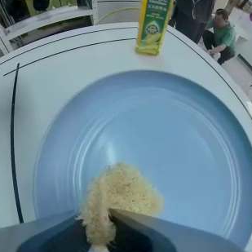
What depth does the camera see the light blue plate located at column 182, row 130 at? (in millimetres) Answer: 158
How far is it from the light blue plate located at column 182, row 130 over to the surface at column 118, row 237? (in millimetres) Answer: 139
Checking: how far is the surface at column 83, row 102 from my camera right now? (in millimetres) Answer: 133
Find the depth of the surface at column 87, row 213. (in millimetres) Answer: 78
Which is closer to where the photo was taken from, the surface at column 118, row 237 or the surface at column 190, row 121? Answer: surface at column 118, row 237
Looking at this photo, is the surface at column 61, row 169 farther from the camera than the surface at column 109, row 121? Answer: No.
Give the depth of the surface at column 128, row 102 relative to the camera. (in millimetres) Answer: 161
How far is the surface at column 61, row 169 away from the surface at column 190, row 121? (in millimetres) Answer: 168
